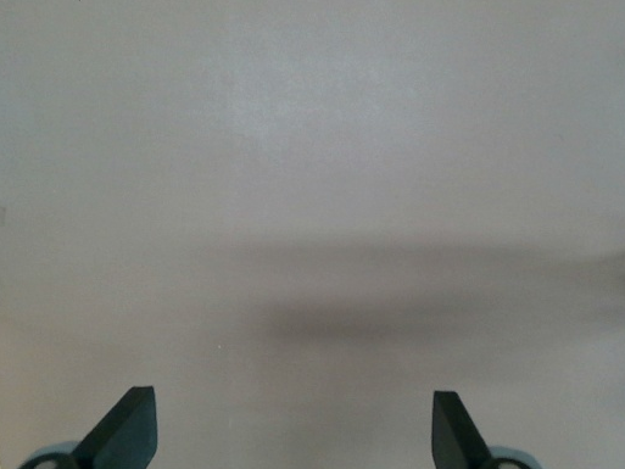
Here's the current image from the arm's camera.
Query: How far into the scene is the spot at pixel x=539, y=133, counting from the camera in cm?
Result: 51.6 cm
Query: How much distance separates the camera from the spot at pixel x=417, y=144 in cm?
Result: 52.2 cm
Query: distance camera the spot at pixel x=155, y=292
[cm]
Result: 56.2 cm
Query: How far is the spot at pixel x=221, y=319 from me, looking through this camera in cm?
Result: 56.5 cm
